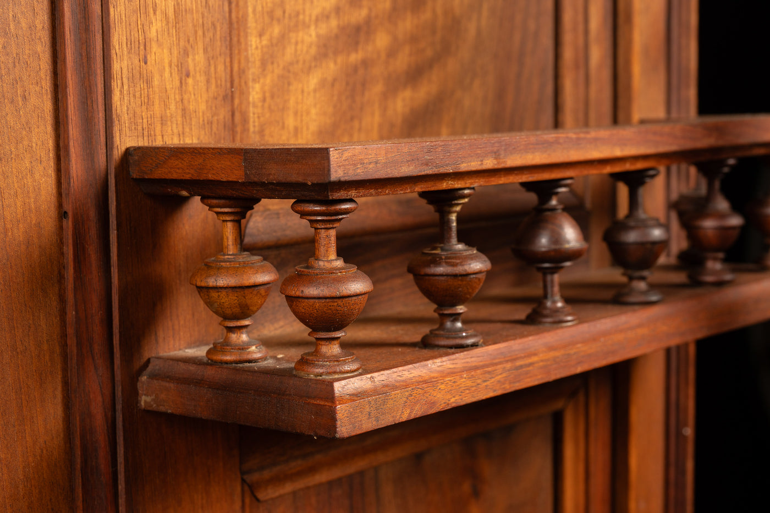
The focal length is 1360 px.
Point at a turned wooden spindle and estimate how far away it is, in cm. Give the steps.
Location: (325, 292)
Endpoints: (324, 201), (327, 375)
Size in pixels = sqrt((327 - 324)^2 + (375 - 201)^2) = 174 px
True size: about 8.0 cm
Distance = focal length * true size / size in pixels = 1360 * 8.0 / 174 = 62.5 cm
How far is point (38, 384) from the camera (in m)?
0.662
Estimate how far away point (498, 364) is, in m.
0.702
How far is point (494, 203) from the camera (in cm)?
84.4
